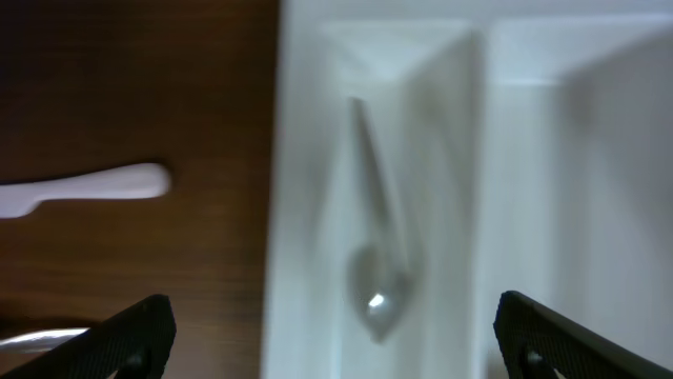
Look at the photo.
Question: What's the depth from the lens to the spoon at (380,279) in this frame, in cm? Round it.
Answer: 20 cm.

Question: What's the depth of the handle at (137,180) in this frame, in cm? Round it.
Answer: 22 cm.

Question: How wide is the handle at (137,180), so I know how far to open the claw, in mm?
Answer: 18 mm.

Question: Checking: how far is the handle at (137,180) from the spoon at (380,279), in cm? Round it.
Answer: 17 cm.

